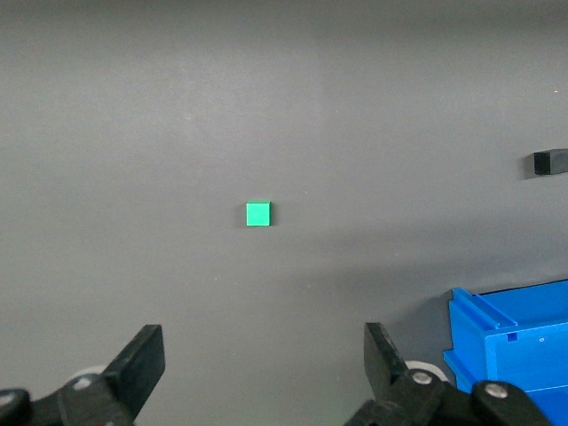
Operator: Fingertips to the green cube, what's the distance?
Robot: 37.8 centimetres.
